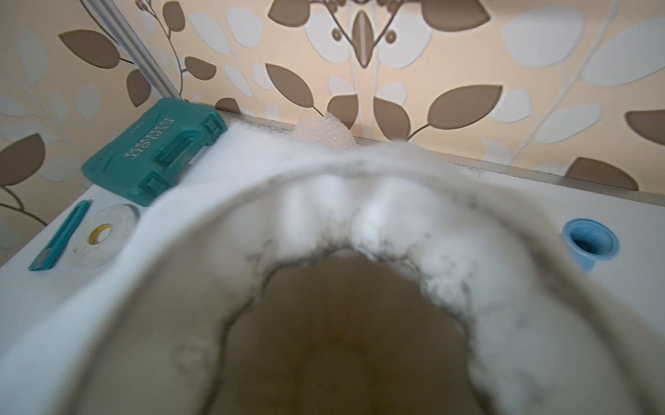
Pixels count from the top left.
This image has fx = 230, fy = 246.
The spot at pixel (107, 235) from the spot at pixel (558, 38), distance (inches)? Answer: Around 30.5 inches.
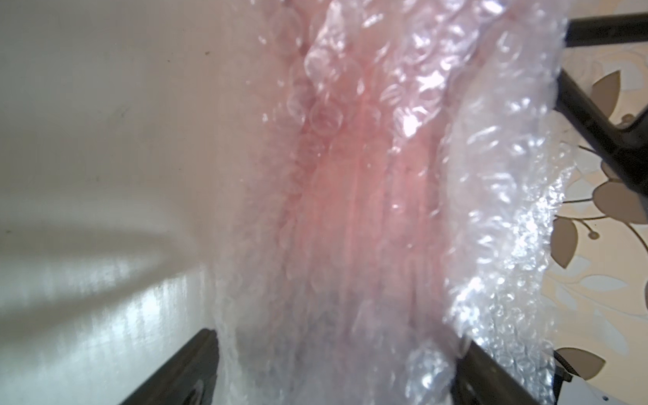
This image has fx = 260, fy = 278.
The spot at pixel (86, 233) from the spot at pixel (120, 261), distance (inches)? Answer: Around 0.6 inches.
